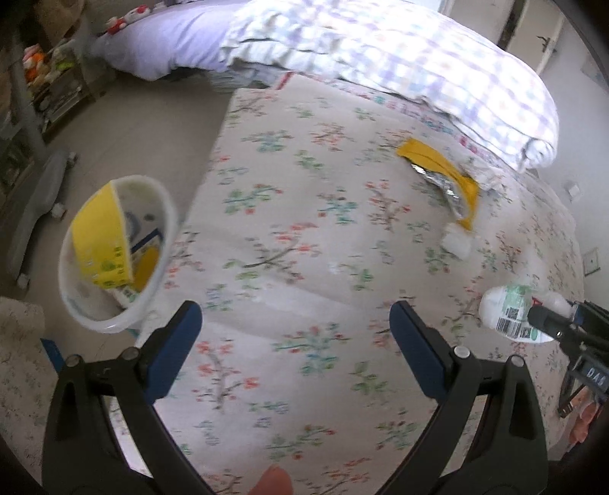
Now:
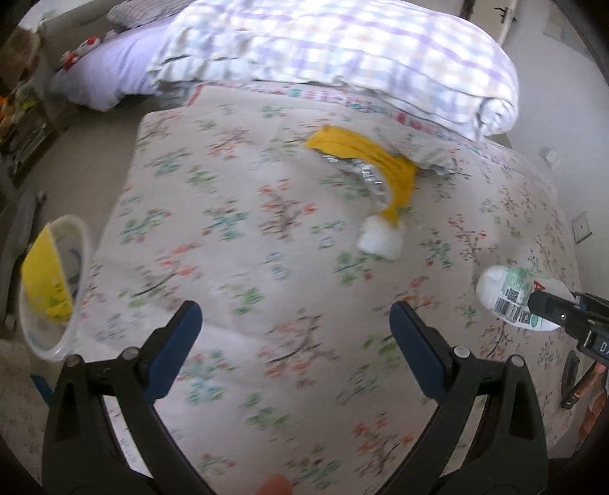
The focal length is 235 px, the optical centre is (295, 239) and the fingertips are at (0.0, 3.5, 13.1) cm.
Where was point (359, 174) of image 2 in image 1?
[440, 187]
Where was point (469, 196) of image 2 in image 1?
[509, 217]
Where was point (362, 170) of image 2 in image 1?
[443, 183]
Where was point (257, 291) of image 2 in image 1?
[370, 272]
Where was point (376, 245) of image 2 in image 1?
[453, 246]
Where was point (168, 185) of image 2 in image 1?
[273, 163]
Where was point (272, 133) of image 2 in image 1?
[368, 135]
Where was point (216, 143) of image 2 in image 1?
[318, 133]
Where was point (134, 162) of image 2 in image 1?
[221, 133]
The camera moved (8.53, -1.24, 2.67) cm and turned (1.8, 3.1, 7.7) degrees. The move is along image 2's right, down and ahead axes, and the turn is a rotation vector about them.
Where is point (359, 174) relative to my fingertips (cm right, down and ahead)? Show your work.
Same point in image 1: (440, 187)
Lens distortion: too large to triangulate
Estimated depth ≈ 21.9 cm
Right of the camera ≈ 6.3 cm
Down from the camera ≈ -6.4 cm
From the fingertips = (right, down, depth) − fingertips = (6.3, -6.4, 21.9) − (0.0, 3.5, 13.1) = (6.3, -9.9, 8.8) cm
Between the fingers? no
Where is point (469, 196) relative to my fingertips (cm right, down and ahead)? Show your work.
Same point in image 1: (509, 217)
Lens distortion: too large to triangulate
Estimated depth ≈ 22.9 cm
Right of the camera ≈ 21.6 cm
Down from the camera ≈ -5.3 cm
From the fingertips = (right, down, depth) − fingertips = (21.6, -5.3, 22.9) − (0.0, 3.5, 13.1) = (21.6, -8.8, 9.8) cm
Between the fingers? no
